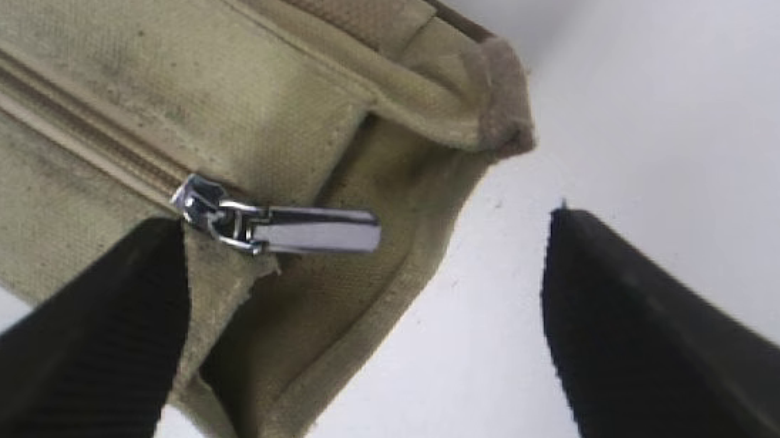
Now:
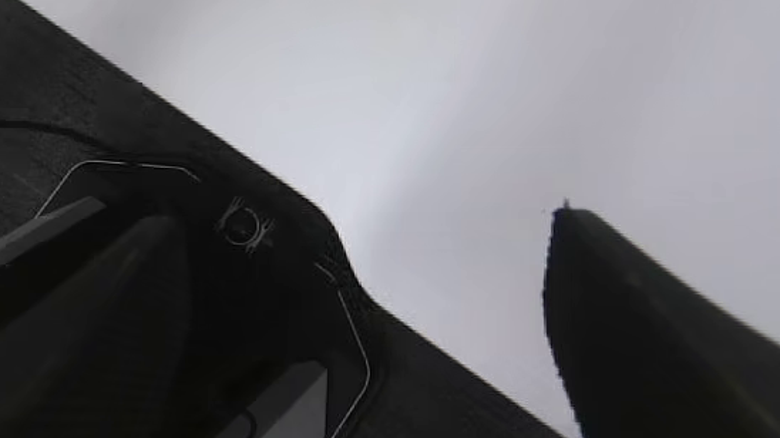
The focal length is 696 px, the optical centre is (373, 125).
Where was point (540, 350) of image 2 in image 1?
out of view
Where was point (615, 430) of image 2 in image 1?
on the gripper
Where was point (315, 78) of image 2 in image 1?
out of view
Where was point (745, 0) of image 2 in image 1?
out of view
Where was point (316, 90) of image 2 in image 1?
out of view
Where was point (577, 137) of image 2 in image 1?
out of view
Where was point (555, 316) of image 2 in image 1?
on the gripper
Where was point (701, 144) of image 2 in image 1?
out of view
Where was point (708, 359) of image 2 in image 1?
on the gripper
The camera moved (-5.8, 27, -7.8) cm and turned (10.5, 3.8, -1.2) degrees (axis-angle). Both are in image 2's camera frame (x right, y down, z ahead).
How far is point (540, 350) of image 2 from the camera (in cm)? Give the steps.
In image 1: out of view, so can't triangulate
Depth by eye: about 33.6 cm
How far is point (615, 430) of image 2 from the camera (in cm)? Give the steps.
In image 1: it moves with the camera, so can't triangulate
Depth by eye: about 9.5 cm
